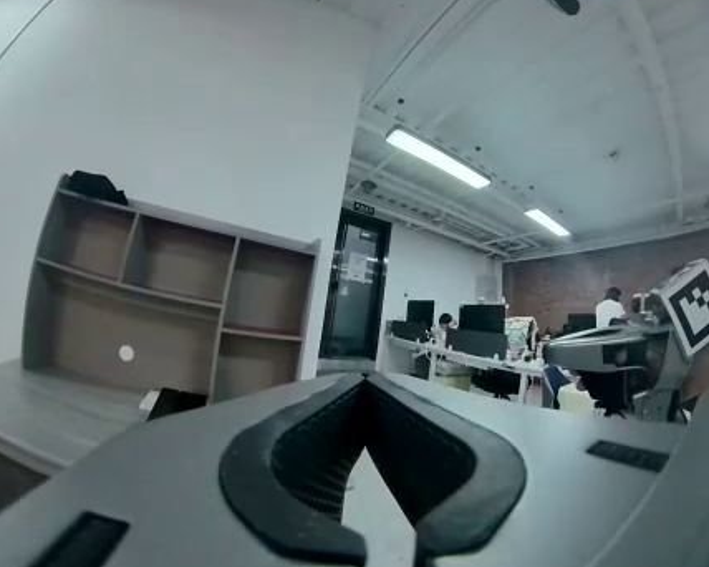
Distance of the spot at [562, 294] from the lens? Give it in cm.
385.1 cm.

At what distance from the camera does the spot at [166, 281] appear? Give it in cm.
70.5 cm.

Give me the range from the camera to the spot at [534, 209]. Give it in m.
2.512 m.

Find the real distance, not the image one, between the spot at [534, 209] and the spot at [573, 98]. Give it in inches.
57.3 in.

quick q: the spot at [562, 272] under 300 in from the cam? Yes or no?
Yes.

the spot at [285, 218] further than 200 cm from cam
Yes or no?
No.

